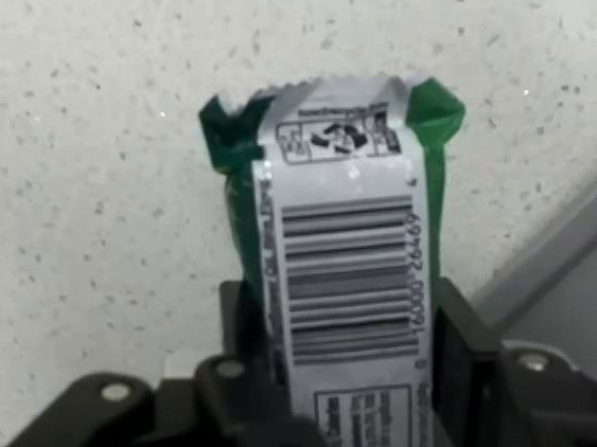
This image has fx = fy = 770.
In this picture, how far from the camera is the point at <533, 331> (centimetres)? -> 26.6 cm
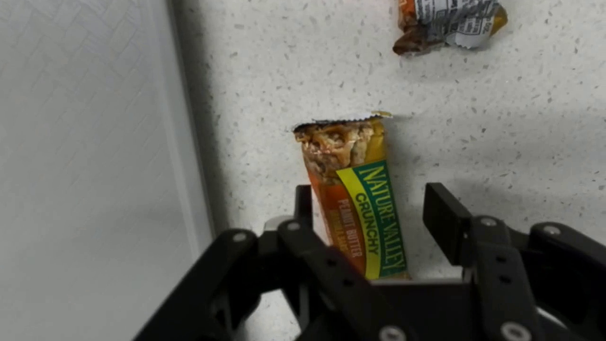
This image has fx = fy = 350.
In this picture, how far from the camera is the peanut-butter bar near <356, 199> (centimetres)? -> 17.5 cm
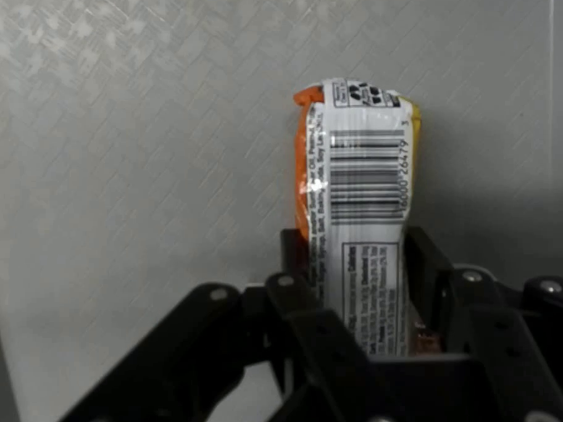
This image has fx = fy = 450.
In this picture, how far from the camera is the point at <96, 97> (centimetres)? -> 19.6 cm
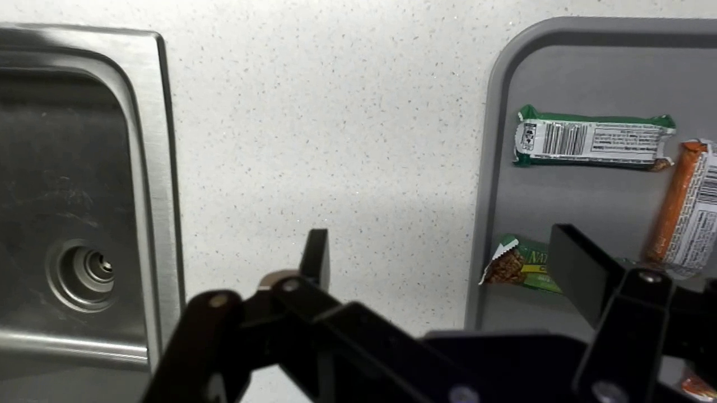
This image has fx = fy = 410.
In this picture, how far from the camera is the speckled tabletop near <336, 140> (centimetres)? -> 38.6 cm
